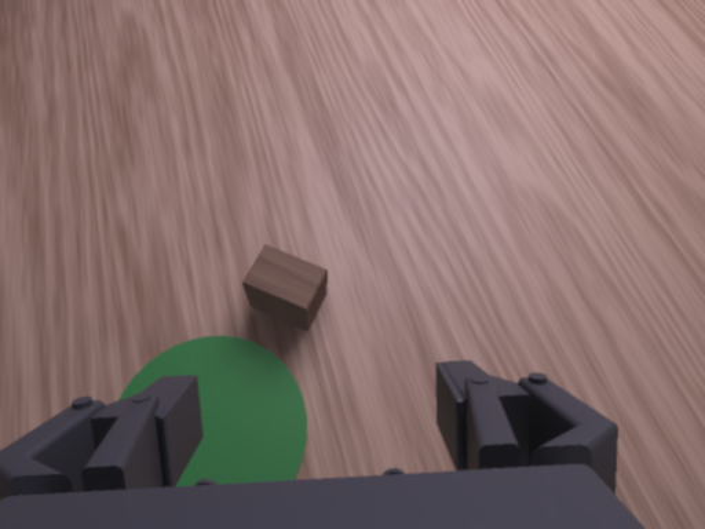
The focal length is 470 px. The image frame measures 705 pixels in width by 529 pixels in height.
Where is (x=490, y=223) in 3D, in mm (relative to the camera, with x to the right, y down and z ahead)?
(91, -27, 309)

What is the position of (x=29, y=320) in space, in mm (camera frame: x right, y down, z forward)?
(-179, 31, 262)

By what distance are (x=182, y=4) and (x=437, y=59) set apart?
0.215 meters

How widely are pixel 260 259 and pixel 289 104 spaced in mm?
151

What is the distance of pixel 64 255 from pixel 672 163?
41.5 cm

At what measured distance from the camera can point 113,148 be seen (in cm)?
31.8

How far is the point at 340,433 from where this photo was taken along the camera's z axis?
244 millimetres

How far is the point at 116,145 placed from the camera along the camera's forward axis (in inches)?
12.58

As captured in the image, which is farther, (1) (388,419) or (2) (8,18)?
(2) (8,18)

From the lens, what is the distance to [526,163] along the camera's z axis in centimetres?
33.4

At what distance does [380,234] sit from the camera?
30.0 cm

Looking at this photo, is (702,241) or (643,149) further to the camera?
(643,149)

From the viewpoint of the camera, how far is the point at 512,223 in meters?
0.310

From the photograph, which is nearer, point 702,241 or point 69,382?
point 69,382

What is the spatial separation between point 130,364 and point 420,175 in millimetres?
214

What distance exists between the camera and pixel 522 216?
313 millimetres

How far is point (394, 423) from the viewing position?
0.815 feet
